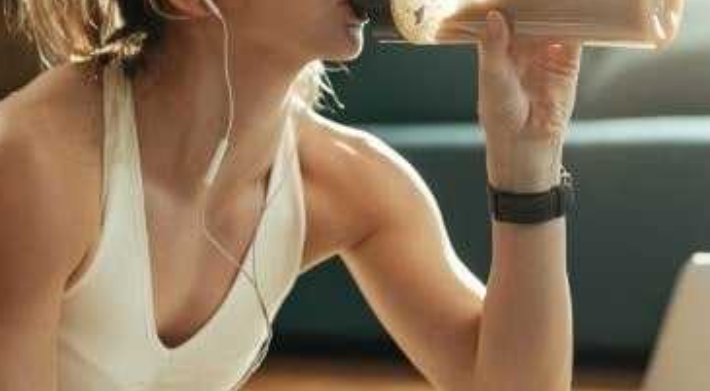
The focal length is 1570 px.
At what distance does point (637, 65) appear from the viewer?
3.19 meters

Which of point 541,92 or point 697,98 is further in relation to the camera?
point 697,98

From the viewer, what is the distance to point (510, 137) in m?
1.04

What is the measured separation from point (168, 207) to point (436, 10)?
0.28 meters

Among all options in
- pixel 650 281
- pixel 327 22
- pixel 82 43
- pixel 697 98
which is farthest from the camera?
pixel 697 98

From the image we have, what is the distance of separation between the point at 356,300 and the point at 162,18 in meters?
1.77

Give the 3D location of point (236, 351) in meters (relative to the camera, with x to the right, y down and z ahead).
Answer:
(-0.09, 0.12, 1.23)

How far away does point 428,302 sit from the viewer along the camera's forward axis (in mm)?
1250

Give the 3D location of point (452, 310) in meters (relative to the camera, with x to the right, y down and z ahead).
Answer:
(0.08, 0.09, 1.23)

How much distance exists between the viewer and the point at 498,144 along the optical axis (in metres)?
1.04

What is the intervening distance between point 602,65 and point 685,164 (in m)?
0.75

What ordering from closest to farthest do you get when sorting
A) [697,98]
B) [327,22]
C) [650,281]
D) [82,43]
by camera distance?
[327,22]
[82,43]
[650,281]
[697,98]

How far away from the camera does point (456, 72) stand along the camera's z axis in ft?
10.9

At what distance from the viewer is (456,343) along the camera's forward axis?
122 cm

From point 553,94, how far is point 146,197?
0.31m

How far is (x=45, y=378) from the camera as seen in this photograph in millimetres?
1020

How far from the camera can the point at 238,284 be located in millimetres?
1199

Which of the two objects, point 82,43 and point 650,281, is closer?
point 82,43

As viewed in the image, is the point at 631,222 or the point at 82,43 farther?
the point at 631,222

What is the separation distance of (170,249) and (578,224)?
5.21ft

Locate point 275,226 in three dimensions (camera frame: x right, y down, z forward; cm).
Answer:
(-6, 2, 123)

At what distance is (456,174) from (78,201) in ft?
5.79

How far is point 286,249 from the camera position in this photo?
1257 mm
